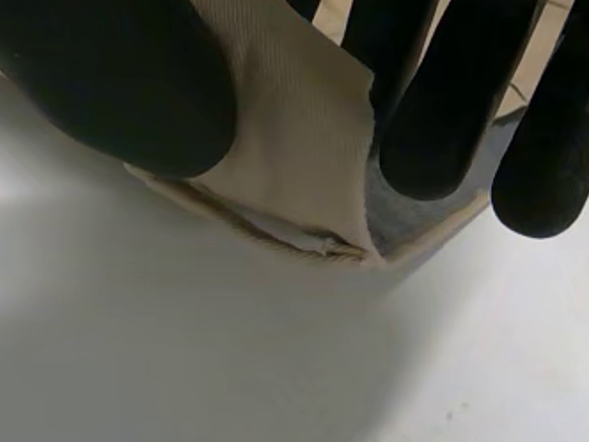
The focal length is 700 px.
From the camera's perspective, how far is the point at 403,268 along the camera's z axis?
20.1 centimetres

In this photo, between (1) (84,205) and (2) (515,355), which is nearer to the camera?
(1) (84,205)

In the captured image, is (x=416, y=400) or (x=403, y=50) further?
(x=416, y=400)

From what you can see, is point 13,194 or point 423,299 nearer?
point 13,194

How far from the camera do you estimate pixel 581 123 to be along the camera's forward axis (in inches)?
4.42

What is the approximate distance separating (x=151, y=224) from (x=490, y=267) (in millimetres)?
115

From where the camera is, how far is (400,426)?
0.525ft

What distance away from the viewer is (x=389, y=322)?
182mm

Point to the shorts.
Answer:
(297, 135)

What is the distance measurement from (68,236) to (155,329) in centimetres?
2.8

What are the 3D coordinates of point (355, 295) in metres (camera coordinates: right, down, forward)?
(0.016, 0.019, 0.183)

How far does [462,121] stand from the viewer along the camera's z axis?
0.121 metres

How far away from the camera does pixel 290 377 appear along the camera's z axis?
15.4 centimetres

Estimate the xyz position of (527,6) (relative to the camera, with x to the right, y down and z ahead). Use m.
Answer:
(0.041, -0.038, 0.122)

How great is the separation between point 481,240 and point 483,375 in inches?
2.34

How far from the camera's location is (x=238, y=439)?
5.41 inches

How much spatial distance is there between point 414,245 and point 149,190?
3.22 inches

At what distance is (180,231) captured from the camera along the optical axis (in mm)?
167
